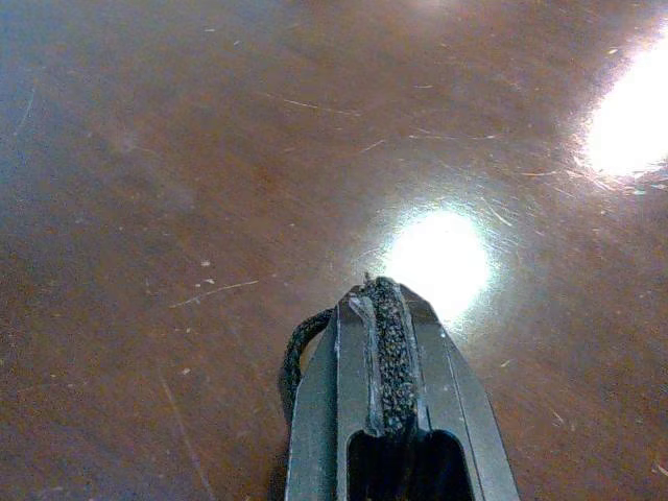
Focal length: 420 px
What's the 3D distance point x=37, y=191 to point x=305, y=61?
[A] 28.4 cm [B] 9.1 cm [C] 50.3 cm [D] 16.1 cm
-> B
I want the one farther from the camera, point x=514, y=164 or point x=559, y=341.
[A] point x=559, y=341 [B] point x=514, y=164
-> B
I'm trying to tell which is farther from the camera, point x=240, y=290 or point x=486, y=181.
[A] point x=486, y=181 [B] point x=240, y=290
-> A
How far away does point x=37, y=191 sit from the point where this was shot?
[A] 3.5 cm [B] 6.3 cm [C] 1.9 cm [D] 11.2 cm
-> D
